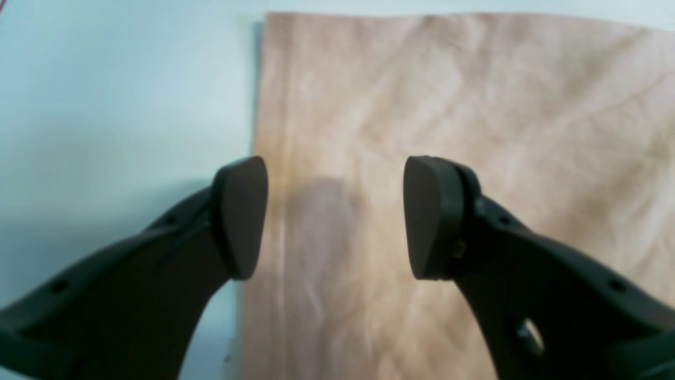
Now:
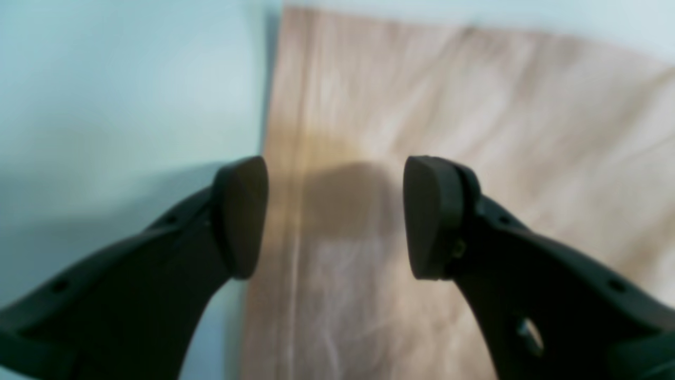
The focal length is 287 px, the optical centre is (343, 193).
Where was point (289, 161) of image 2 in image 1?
[275, 144]
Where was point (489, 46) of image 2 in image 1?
[445, 31]
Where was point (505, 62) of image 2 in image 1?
[461, 44]
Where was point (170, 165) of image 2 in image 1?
[181, 155]
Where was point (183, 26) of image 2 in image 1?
[187, 42]
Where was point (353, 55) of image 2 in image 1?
[325, 51]
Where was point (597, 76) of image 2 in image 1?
[550, 48]
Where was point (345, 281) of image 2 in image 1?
[324, 240]
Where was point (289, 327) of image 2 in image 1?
[278, 279]
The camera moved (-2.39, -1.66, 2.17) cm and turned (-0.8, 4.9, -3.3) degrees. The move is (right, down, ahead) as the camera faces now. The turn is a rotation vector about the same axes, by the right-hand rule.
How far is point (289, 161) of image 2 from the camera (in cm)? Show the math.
Match in image 1: (275, 144)
Lens distortion: small
With the camera's turn undone = (275, 144) rotated by (0.8, -4.9, 3.3) degrees = (251, 134)
Disparity in x = 251 - 289 = -38 px
Pixels from centre = 251 - 343 = -92 px
Depth = (focal length × move right - pixels from centre × move ahead) / disparity = (287 × (-2.39) - (-92) × 2.17) / (-38) = (-685.93 - (-199.64)) / (-38) = -486.29 / (-38) = 12.8 cm
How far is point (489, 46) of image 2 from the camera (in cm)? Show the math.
Match in image 1: (445, 31)
Lens distortion: small
With the camera's turn undone = (445, 31) rotated by (0.8, -4.9, 3.3) degrees = (428, 36)
Disparity in x = 428 - 489 = -61 px
Pixels from centre = 428 - 343 = 85 px
Depth = (focal length × move right - pixels from centre × move ahead) / disparity = (287 × (-2.39) - 85 × 2.17) / (-61) = (-685.93 - 184.45) / (-61) = -870.38 / (-61) = 14.3 cm
